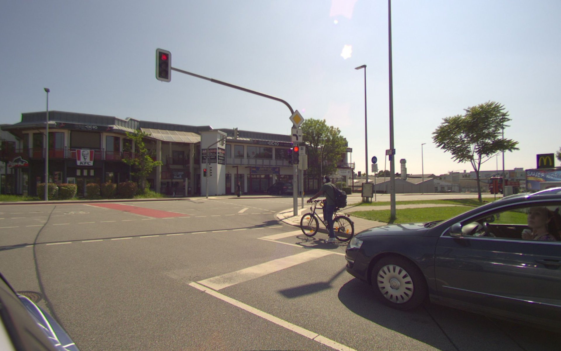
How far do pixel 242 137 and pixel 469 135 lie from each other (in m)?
27.0

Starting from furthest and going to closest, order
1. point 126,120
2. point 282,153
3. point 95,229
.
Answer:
point 282,153 > point 126,120 > point 95,229

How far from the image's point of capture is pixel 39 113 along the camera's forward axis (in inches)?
1198

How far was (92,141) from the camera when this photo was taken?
3166cm

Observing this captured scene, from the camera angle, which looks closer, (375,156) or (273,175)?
(375,156)

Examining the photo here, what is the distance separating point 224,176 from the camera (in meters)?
37.4

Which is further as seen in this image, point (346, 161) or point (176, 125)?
point (346, 161)

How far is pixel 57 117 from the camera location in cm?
3015

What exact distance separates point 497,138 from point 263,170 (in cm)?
2686

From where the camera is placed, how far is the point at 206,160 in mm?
30419

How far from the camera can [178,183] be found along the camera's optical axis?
140 ft

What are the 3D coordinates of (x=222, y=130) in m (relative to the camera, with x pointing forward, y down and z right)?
(40.05, -5.92, -7.37)

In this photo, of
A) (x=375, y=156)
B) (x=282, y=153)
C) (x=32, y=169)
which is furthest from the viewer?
(x=282, y=153)

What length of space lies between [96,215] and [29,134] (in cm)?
2605

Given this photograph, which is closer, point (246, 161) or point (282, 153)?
point (246, 161)

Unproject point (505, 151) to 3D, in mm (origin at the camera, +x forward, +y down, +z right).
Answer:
(26954, -2116, 21188)

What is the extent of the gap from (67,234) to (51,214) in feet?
22.8

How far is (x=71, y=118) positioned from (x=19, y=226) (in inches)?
1023

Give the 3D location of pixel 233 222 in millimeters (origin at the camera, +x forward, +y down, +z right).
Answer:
(11512, 1822, -1685)

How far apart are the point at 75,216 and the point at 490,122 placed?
33195 mm

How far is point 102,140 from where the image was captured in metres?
32.2

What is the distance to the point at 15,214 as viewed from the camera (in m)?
13.2

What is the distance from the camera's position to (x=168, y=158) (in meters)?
38.7
